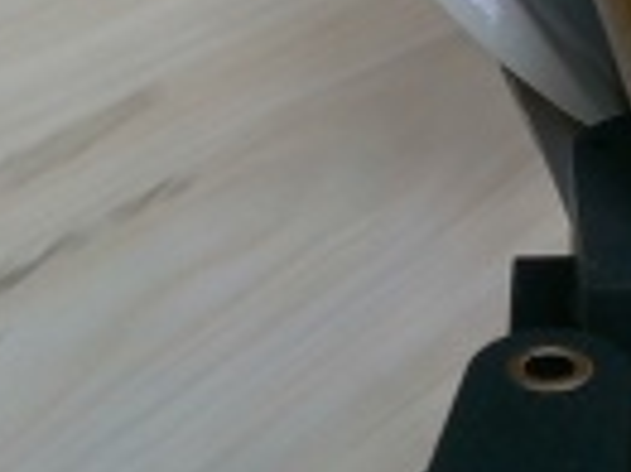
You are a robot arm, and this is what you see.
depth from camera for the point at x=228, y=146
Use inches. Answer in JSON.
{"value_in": 10.1}
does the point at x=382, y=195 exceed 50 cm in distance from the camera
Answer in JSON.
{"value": false}
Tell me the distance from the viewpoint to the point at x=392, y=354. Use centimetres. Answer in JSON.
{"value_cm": 22.9}
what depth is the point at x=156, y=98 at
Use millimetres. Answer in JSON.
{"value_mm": 266}
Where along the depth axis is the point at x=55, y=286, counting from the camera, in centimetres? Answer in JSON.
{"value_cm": 24.4}
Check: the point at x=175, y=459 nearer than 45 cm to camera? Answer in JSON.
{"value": true}
